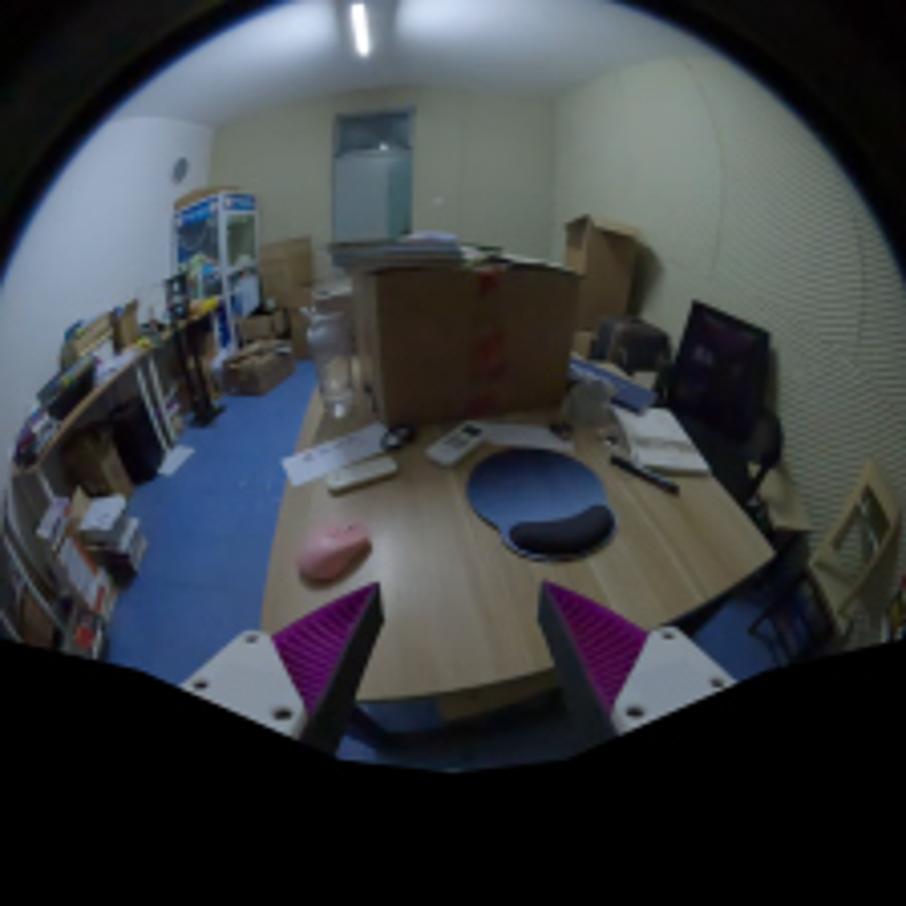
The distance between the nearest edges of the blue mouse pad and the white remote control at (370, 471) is 0.122 m.
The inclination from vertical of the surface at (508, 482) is 89°.
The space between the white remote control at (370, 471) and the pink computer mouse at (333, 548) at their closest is 0.094 m.
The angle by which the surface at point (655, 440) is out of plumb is 90°.
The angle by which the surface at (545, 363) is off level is 89°.
